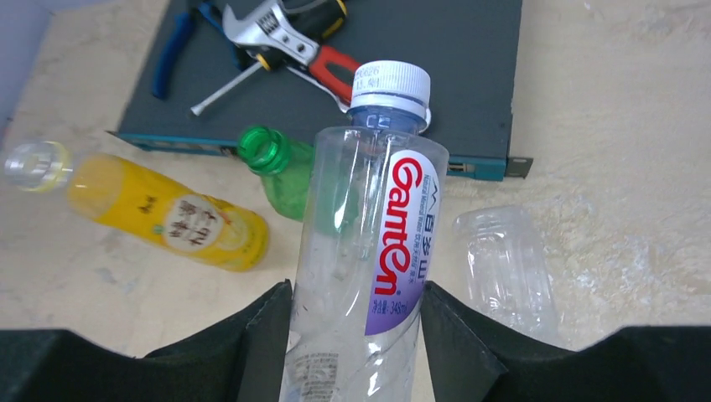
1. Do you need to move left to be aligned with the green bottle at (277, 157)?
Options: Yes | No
Yes
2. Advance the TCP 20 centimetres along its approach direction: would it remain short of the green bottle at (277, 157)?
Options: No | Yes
No
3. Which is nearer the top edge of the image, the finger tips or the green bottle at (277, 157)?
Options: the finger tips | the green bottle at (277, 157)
the green bottle at (277, 157)
